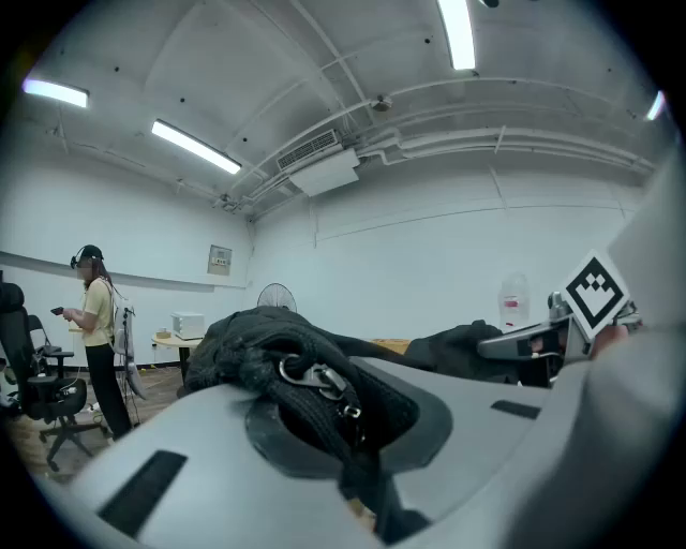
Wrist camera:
How far is the spot at 490,309 from where the picture was taken in meters? Number only.

1.38

How far is the spot at 236,301 from where the picture was taken in meters? Number only.

3.09

How far is the spot at 447,206 from where the picture was taken in meters? Number only.

1.69

How far is the spot at 373,237 from where the picture was taken in meters? Number only.

2.10

